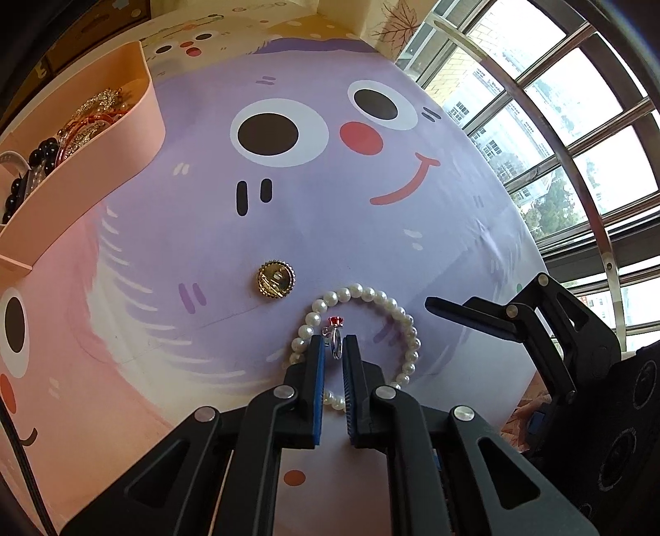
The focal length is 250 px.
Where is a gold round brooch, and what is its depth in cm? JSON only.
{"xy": [276, 279], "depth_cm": 12.6}
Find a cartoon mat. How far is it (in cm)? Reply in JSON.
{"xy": [330, 186], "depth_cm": 15.0}
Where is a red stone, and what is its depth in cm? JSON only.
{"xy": [335, 321], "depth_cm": 13.2}
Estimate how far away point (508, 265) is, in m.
0.19
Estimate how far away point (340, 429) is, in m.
0.13
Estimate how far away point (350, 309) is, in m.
0.14
